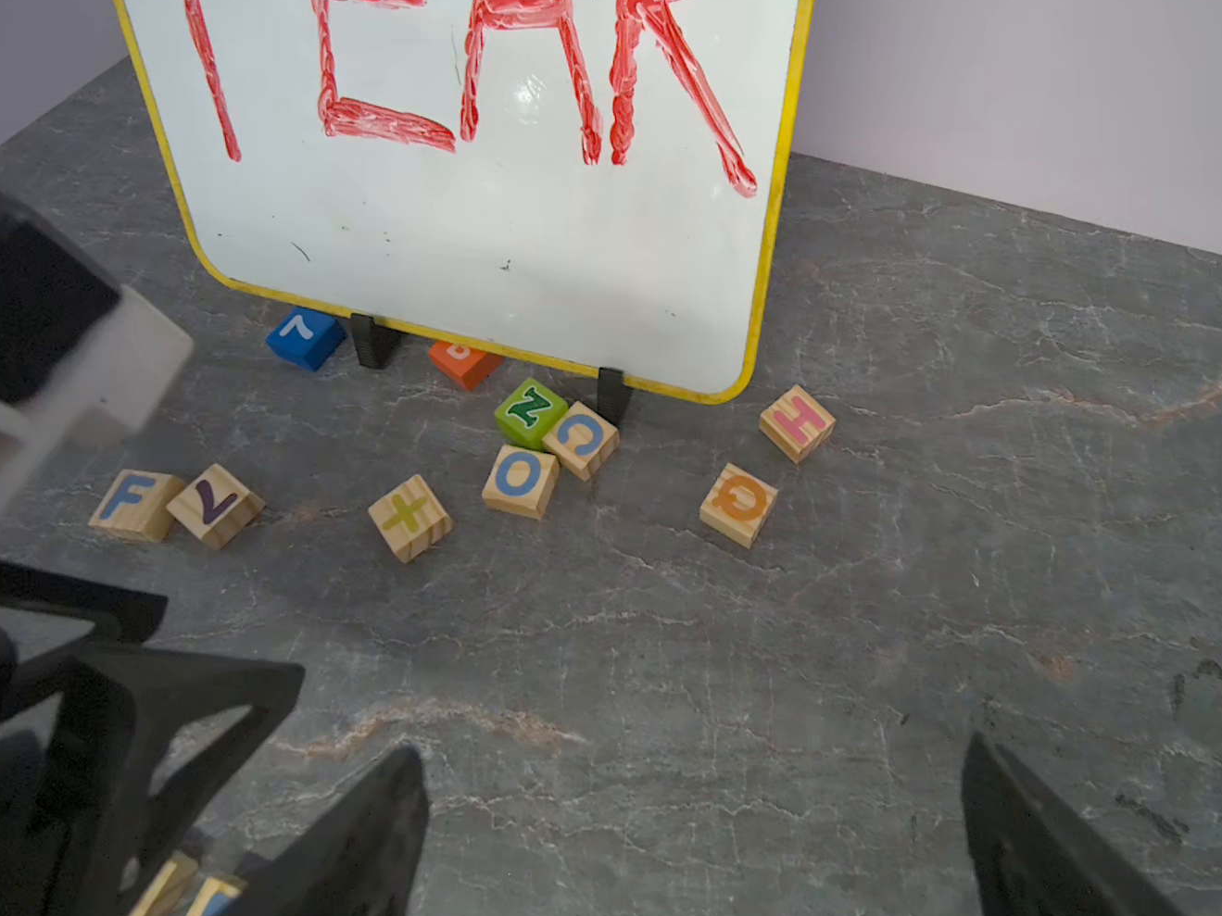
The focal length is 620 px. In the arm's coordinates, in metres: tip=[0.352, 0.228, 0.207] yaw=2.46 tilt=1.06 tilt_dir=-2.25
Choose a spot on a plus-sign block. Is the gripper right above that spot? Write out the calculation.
Plus-sign block: at (412, 521)
Where the gripper would land: (698, 851)
Offset right in the picture ~ -0.144 m
Offset up in the picture ~ 0.130 m
Picture right, in the arm's axes = (cos(yaw), sin(yaw)) = (cos(2.46), sin(2.46)) = (-0.777, 0.630)
Picture up, in the arm's axes = (-sin(yaw), cos(yaw)) = (-0.630, -0.777)
Move = offset right * picture right + offset up * picture up = -0.144 * (-0.777, 0.630) + 0.130 * (-0.630, -0.777) = (0.030, -0.192) m
New position = tip + move = (0.352, 0.228) + (0.030, -0.192) = (0.382, 0.036) m
Distance to move = sqrt(0.030**2 + (-0.192)**2) = 0.194 m
Lined up (within 0.02 m)? 0.194 >= 0.02, so no
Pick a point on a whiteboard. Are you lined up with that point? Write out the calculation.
Whiteboard: at (554, 228)
Where the gripper would land: (698, 851)
Offset right in the picture ~ -0.072 m
Offset up in the picture ~ 0.246 m
Picture right, in the arm's axes = (cos(yaw), sin(yaw)) = (cos(2.46), sin(2.46)) = (-0.777, 0.630)
Picture up, in the arm's axes = (-sin(yaw), cos(yaw)) = (-0.630, -0.777)
Move = offset right * picture right + offset up * picture up = -0.072 * (-0.777, 0.630) + 0.246 * (-0.630, -0.777) = (-0.099, -0.237) m
New position = tip + move = (0.352, 0.228) + (-0.099, -0.237) = (0.253, -0.009) m
Distance to move = sqrt((-0.099)**2 + (-0.237)**2) = 0.257 m
Lined up (within 0.02 m)? 0.257 >= 0.02, so no
